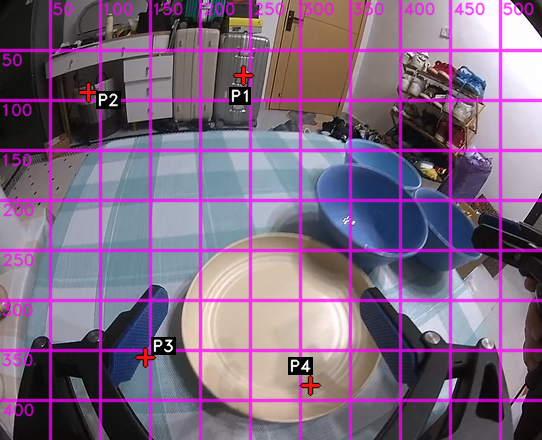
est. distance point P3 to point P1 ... 199.5 centimeters.
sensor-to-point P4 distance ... 21.3 centimeters.
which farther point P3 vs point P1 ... Point P1.
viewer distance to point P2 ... 121.0 centimeters.
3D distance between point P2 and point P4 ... 220.6 centimeters.
